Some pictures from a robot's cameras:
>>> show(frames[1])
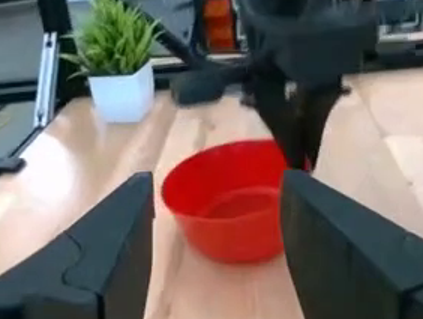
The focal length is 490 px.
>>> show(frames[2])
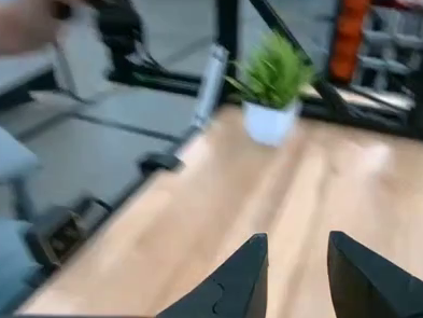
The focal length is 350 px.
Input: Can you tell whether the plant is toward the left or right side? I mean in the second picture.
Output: right
